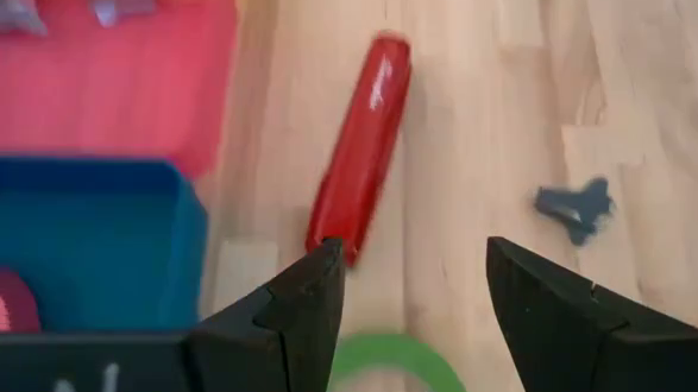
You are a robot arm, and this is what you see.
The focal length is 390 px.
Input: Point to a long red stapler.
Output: (359, 145)
